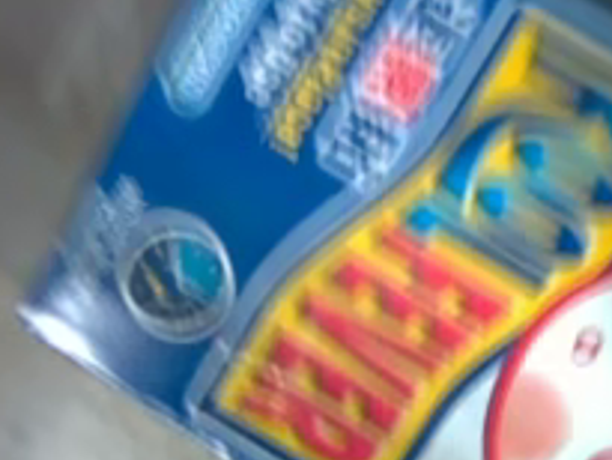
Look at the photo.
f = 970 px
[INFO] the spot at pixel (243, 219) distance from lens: 167 mm
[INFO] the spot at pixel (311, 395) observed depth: 167 mm
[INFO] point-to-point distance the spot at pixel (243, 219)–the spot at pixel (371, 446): 45 mm
